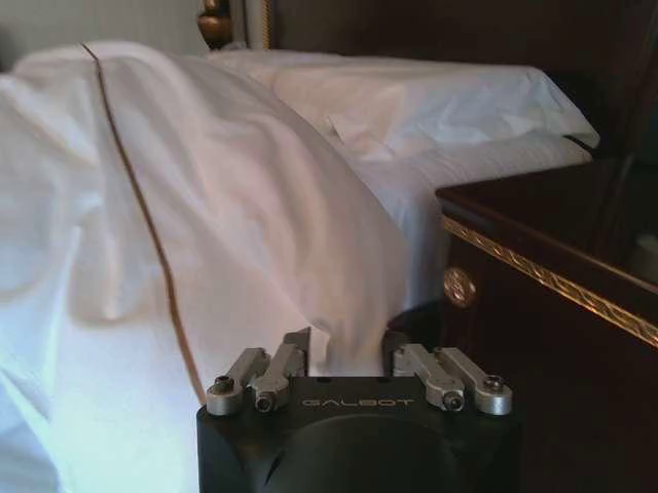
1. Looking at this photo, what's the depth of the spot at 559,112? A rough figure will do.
The camera is 805 millimetres from the spot at 559,112.
